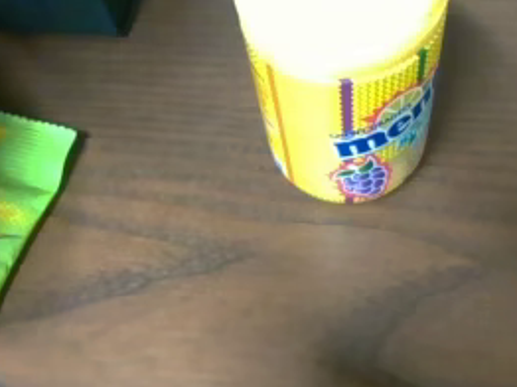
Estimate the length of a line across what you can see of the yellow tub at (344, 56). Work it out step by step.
Real size ≈ 5.0 cm
Edges: (249, 60), (439, 60)
Size in pixels = 439 − 249 = 190 px
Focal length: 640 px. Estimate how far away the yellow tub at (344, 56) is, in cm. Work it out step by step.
Distance from the camera = focal length × real size ÷ size in pixels = 640 × 5.0 ÷ 190 = 16.8 cm
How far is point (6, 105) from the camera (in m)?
0.252
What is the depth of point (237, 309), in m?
0.217
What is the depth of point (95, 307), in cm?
21.9
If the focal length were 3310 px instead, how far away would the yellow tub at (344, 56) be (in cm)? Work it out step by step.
Distance from the camera = focal length × real size ÷ size in pixels = 3310 × 5.0 ÷ 190 = 87.1 cm
